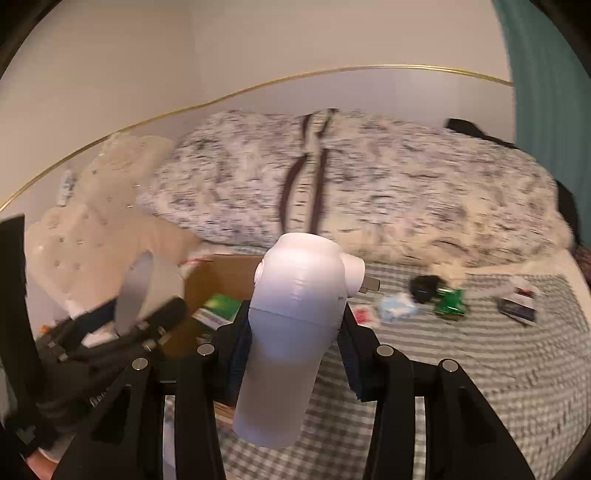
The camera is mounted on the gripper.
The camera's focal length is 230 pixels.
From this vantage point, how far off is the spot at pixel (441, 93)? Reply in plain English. The distance from the camera to the spot at pixel (441, 93) is 77.8 cm.
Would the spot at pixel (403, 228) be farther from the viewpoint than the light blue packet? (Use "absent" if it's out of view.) yes
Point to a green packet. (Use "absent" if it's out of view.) (450, 300)
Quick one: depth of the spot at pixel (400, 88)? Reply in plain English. Relative to the camera, the spot at pixel (400, 88) sits at a depth of 87.2 cm.
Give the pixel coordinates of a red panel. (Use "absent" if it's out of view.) absent
